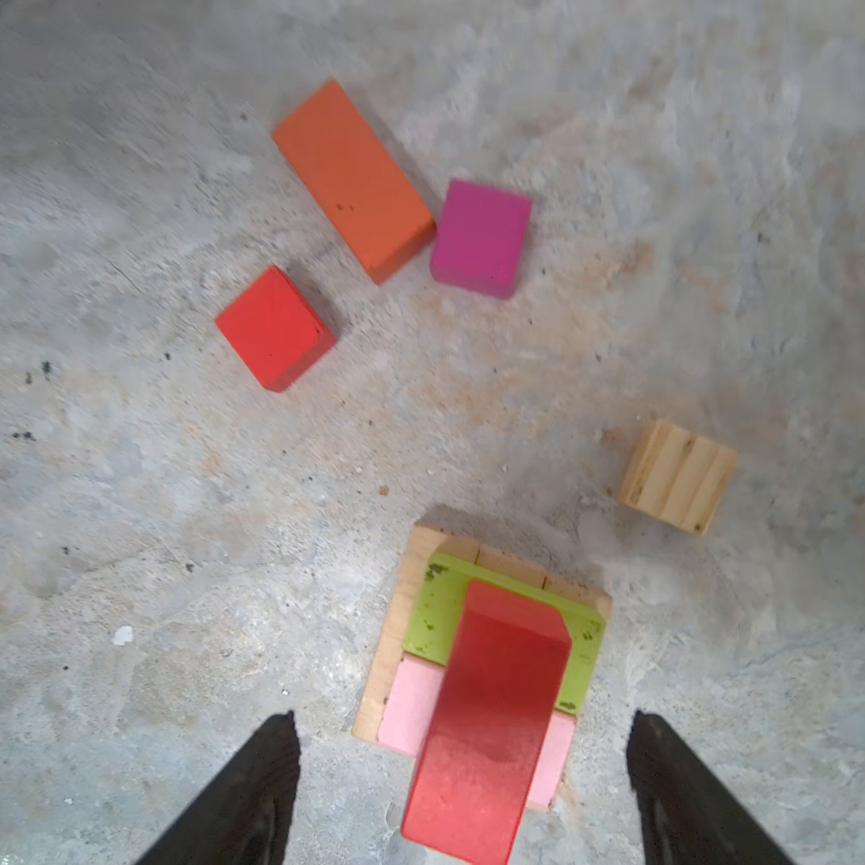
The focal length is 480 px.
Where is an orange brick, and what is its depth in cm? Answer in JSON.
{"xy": [353, 178], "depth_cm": 17.2}
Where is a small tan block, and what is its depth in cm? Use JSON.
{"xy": [680, 473], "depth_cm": 16.7}
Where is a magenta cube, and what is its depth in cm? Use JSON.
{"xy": [483, 223], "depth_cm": 16.9}
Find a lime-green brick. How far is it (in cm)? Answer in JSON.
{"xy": [440, 602], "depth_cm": 15.6}
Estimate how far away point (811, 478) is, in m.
0.179
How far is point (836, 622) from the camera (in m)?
0.179
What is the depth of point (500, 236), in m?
0.169
